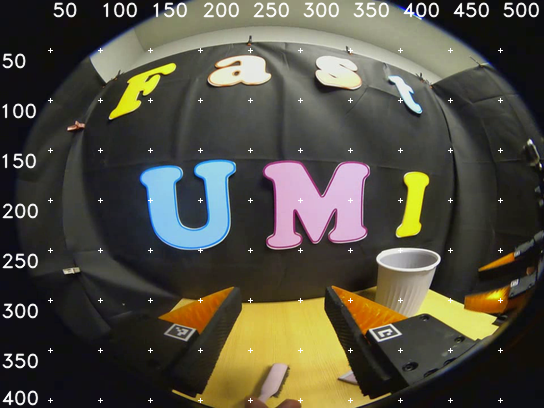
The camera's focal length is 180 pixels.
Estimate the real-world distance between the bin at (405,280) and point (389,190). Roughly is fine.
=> Around 35 centimetres.
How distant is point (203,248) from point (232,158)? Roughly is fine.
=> Around 33 centimetres.
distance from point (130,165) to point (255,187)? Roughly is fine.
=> Around 46 centimetres.
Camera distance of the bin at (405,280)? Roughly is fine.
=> Around 37 centimetres.
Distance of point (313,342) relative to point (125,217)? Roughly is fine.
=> Around 79 centimetres.
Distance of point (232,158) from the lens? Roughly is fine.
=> Around 50 centimetres.
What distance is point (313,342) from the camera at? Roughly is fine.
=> Around 38 centimetres.
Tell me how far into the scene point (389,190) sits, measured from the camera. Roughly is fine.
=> Around 54 centimetres.
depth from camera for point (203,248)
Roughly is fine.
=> Around 53 centimetres.
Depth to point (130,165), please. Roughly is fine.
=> Around 48 centimetres.
